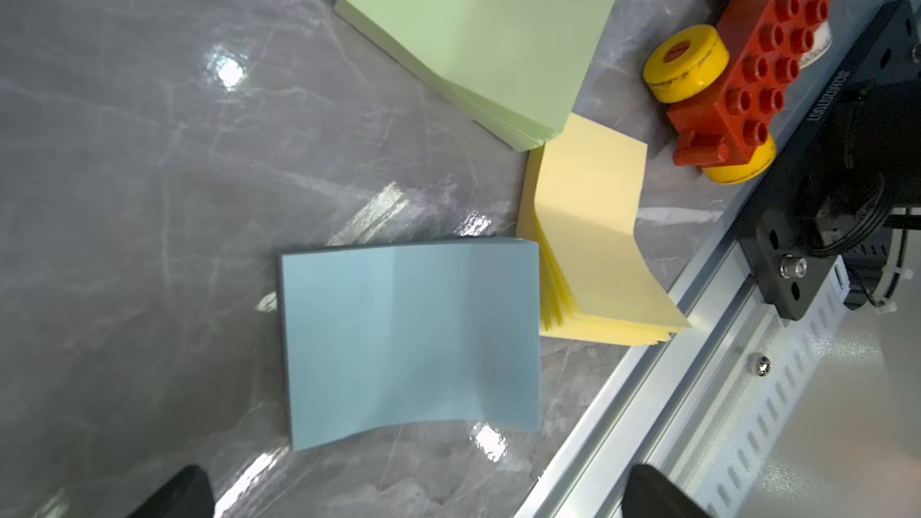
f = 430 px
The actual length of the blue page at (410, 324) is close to 7.4 cm.
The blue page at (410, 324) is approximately 5.2 cm in width.
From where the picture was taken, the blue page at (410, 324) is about 13.2 cm away.
